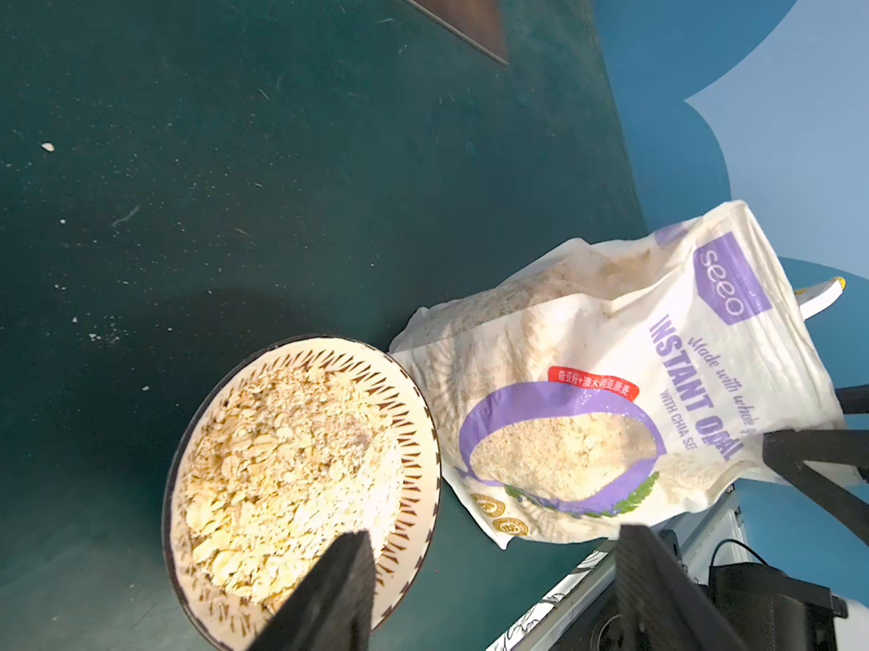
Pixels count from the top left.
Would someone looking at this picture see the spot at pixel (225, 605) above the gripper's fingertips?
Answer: No.
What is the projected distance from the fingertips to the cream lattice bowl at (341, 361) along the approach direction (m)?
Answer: That'd be 0.111 m.
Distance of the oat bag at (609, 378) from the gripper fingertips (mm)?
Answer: The gap is 124 mm.
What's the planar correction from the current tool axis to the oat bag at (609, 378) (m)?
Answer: You'd move 0.051 m to the right and 0.047 m down.
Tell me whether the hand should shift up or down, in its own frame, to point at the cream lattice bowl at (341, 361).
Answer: Go down.
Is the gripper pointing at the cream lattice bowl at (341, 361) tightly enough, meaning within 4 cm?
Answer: No
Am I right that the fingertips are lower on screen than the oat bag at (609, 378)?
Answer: Yes.
